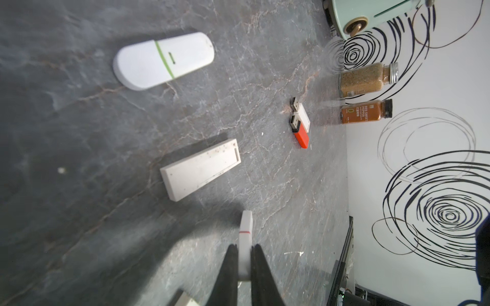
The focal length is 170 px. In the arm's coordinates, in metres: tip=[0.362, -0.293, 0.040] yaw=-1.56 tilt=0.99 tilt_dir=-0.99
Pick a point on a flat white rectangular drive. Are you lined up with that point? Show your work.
Flat white rectangular drive: pixel (201, 168)
Spot straight below the gripper: (206, 235)
Gap right in the picture ≈ -0.010 m
Gap up in the picture ≈ 0.043 m
Picture right, in the arm's axes = (cos(yaw), sin(yaw)) = (cos(-1.56), sin(-1.56)) = (0.011, -1.000)
Picture up, in the arm's axes = (-sin(yaw), cos(yaw)) = (1.000, 0.011)
Move = gap right * picture right + gap up * picture up = -0.010 * (0.011, -1.000) + 0.043 * (1.000, 0.011) = (0.043, 0.010) m
Goal = tip + move = (0.362, -0.293) + (0.043, 0.010) = (0.405, -0.283) m
Distance to move = sqrt(0.043^2 + 0.010^2) = 0.044 m
Lined up (within 0.02 m)? 0.044 >= 0.02, so no
